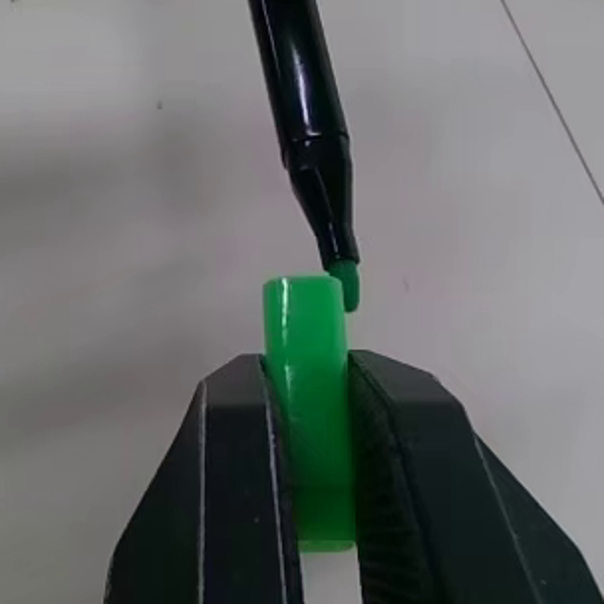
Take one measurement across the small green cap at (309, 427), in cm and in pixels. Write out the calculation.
Actual span ≈ 3.4 cm
Endpoints: (302, 276), (315, 552)
Apparent span = √((315 − 302)² + (552 − 276)²) = 276 px
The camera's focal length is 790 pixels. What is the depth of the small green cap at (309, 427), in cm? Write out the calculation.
Distance from the camera = focal length × actual span ÷ apparent span = 790 × 3.4 ÷ 276 = 9.7 cm
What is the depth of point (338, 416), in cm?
9.2
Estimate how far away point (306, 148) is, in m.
0.127
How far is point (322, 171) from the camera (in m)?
0.125
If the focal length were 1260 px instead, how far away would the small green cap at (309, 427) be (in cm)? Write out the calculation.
Distance from the camera = focal length × actual span ÷ apparent span = 1260 × 3.4 ÷ 276 = 15.5 cm
